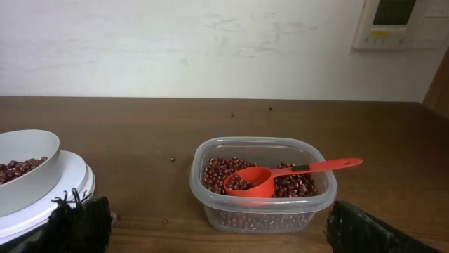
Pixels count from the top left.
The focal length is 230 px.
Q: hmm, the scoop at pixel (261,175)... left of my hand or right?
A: Right
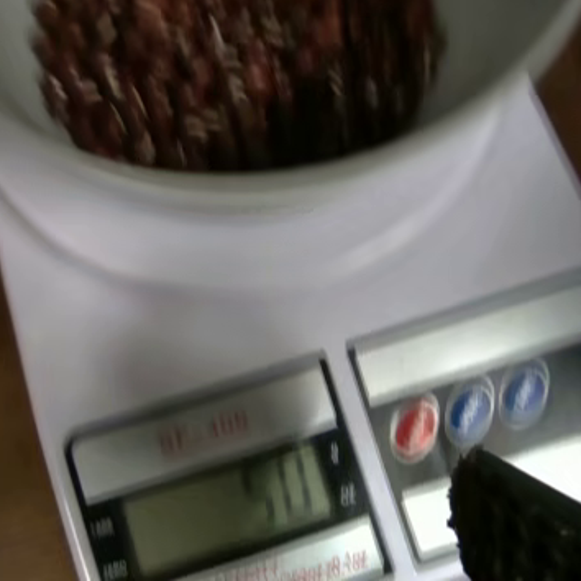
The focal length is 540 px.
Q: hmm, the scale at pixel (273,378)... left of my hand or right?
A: Right
